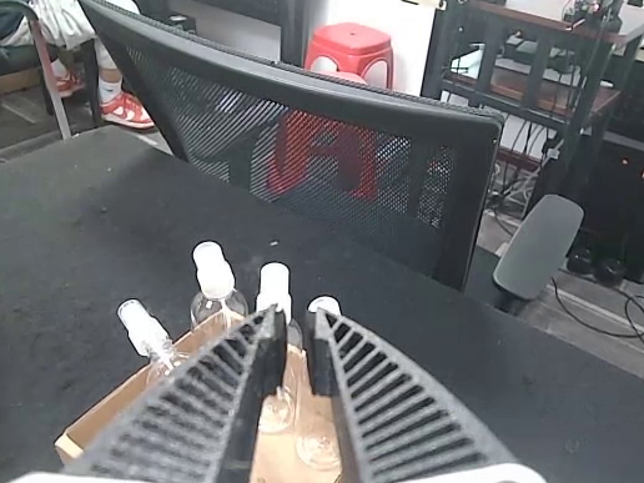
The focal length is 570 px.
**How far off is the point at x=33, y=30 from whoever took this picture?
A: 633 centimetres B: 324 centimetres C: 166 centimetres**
C

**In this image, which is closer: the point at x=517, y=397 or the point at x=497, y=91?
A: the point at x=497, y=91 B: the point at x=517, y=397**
B

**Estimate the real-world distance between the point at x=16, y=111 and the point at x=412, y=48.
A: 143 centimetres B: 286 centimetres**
A

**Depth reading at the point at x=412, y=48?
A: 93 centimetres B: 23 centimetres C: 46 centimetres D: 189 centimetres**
D

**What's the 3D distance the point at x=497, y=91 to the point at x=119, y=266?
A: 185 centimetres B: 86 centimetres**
B

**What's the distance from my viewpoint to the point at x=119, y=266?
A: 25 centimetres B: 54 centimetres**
B

